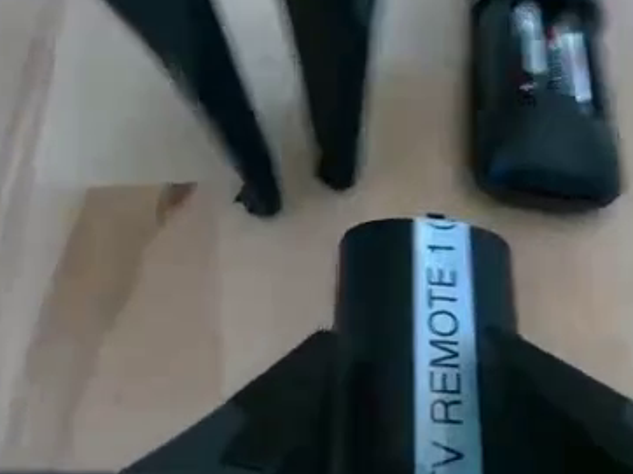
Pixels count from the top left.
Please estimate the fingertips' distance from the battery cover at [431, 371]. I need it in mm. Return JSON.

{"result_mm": 14}

